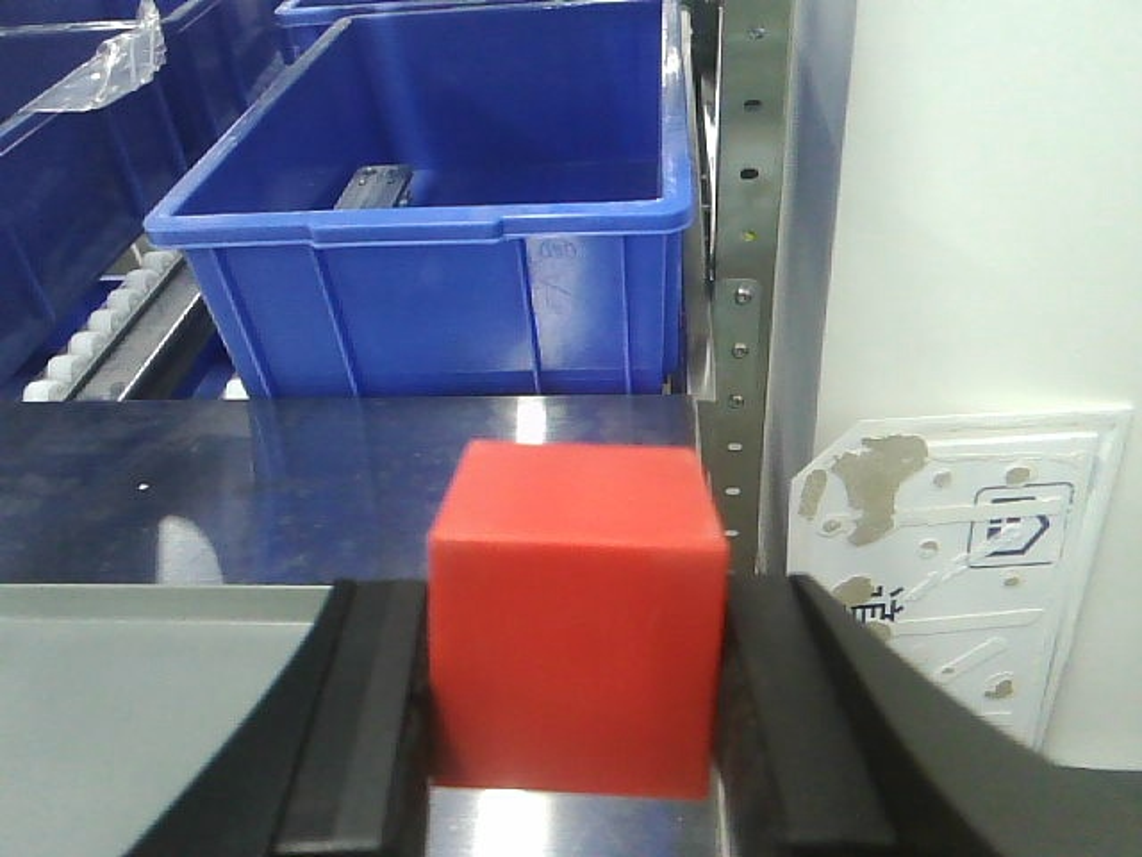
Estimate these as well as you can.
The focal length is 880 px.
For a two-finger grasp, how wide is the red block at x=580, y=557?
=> It measures about 3.2 centimetres.
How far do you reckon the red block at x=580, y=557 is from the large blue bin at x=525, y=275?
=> approx 47.3 centimetres
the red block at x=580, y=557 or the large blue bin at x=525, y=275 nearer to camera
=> The red block is the nearer one.
